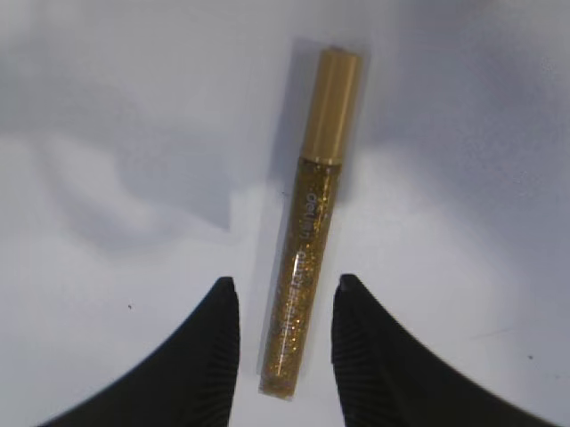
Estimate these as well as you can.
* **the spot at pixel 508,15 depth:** 5 inches.
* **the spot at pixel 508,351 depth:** 7 inches.
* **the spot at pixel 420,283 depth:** 6 inches.
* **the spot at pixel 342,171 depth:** 6 inches.
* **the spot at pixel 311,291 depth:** 6 inches.
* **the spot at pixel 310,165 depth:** 5 inches.
